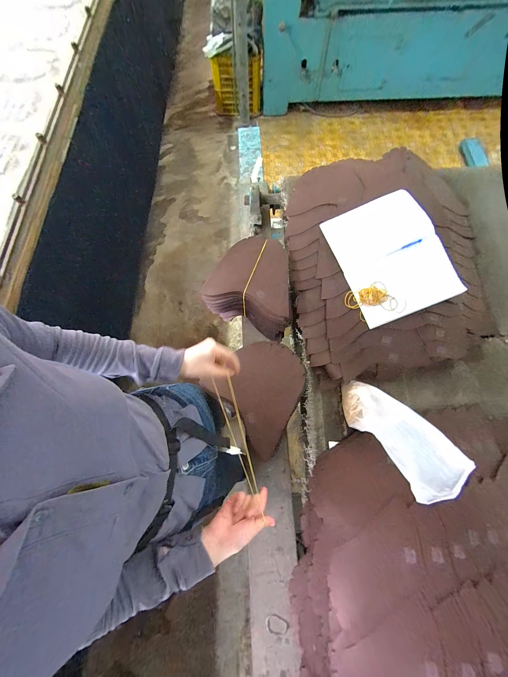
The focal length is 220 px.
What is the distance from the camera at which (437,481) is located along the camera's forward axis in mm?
447

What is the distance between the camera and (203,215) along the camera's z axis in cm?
172.4

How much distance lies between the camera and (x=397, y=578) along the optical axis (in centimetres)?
43.7

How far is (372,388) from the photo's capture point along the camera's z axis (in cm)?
57.9

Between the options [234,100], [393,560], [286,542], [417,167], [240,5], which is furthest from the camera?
[234,100]

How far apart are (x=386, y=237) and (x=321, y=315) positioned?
276 millimetres

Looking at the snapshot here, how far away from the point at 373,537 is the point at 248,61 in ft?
8.69

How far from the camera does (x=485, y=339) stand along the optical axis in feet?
2.08

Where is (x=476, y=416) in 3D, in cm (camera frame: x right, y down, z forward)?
(59.1, 20.7, 59.6)

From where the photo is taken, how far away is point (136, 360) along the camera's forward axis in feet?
1.33

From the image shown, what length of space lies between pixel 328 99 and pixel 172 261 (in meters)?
1.80

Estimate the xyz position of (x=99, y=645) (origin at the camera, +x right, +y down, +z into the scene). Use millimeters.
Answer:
(-775, 1538, 1123)

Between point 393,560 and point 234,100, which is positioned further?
point 234,100

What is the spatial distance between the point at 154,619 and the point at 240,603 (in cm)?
48.1

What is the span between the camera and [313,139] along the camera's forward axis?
1.82 m

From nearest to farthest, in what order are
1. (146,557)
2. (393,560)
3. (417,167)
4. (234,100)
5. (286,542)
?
(146,557) < (393,560) < (286,542) < (417,167) < (234,100)

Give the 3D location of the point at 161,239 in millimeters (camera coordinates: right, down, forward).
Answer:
(-674, -723, 1642)

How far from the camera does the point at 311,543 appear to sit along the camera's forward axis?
0.50m

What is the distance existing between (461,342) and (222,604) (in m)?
1.60

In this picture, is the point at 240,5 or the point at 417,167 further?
the point at 240,5

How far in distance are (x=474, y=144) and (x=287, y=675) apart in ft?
9.46

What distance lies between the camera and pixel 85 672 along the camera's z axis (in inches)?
42.02

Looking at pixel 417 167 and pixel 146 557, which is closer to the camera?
pixel 146 557
